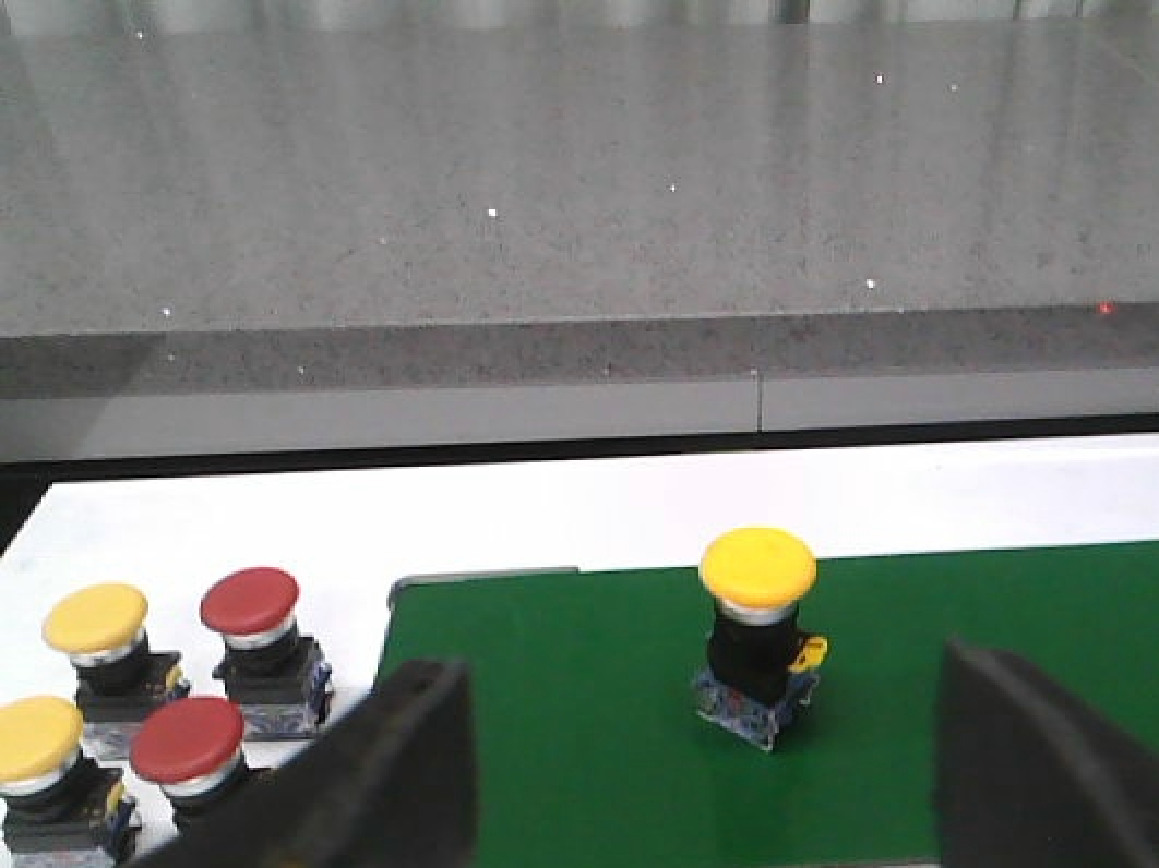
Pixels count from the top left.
**Question:** Suppose I rotate this shot 90° clockwise to make it portrait. Will the yellow button located at column 758, row 568 sit lower or higher in the frame than the red button located at column 254, row 598?
**Answer:** lower

**Question:** If the yellow button located at column 758, row 568 drifted to the right in the image, would it gain clearance from the red button located at column 254, row 598?
**Answer:** yes

